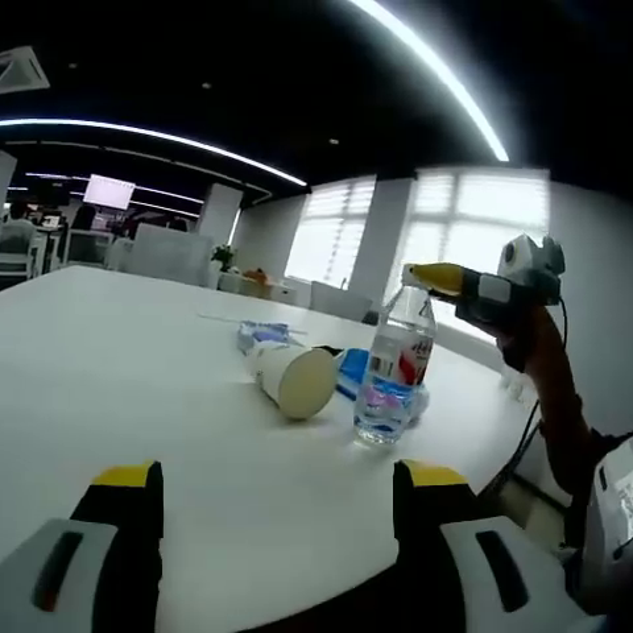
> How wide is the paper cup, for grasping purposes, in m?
Approximately 0.080m.
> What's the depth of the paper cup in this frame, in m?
Approximately 0.261m.
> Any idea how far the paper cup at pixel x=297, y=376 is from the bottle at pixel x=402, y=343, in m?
Approximately 0.102m.
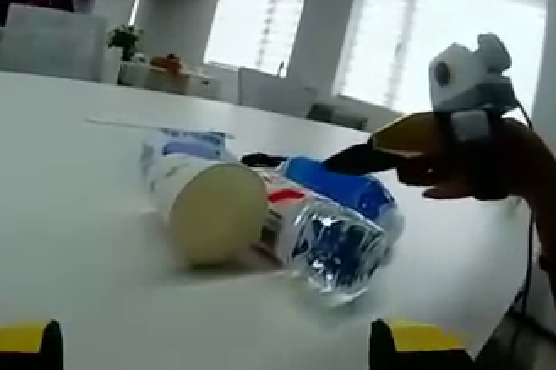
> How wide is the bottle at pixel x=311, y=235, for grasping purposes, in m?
Approximately 0.058m.
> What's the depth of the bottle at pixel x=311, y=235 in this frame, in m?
Approximately 0.245m.
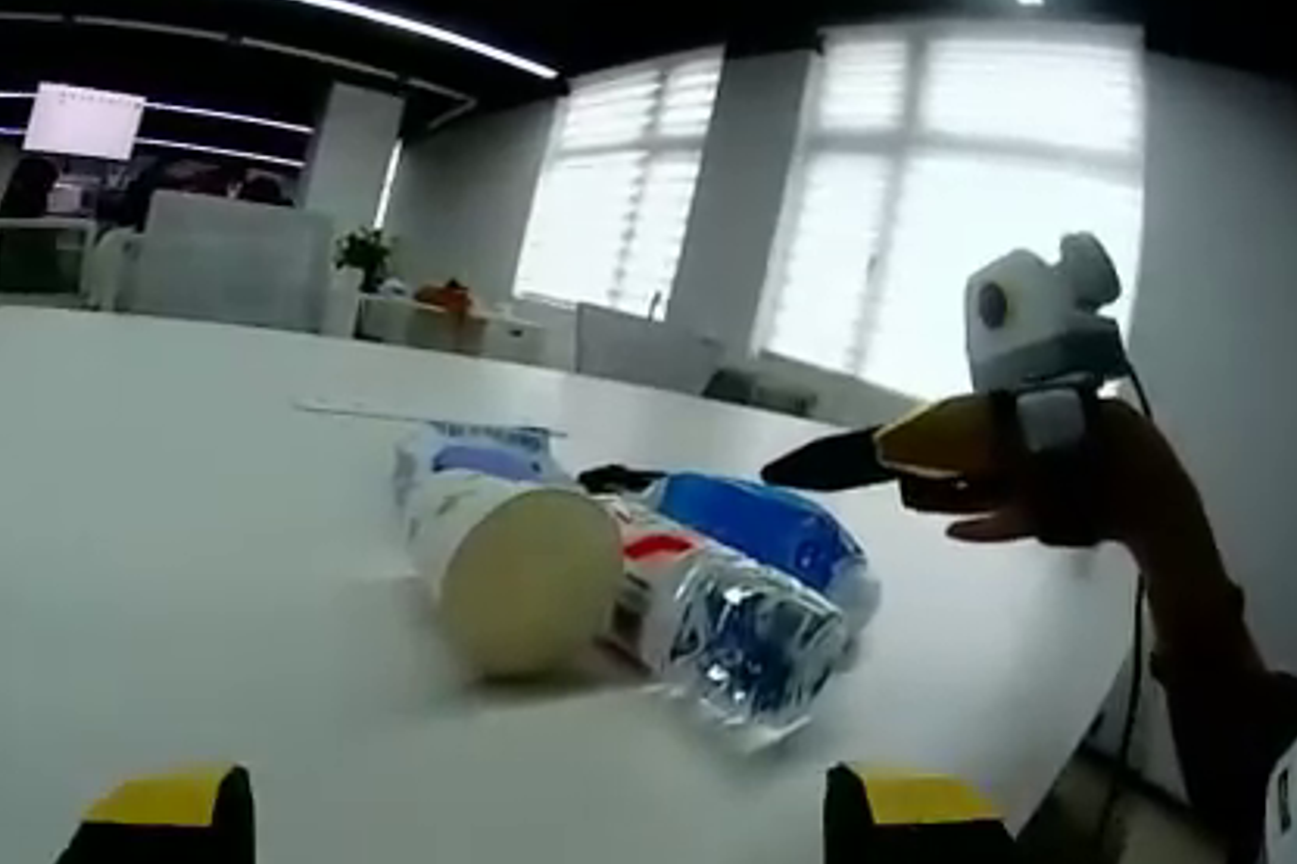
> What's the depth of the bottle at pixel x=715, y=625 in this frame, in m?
Approximately 0.242m.
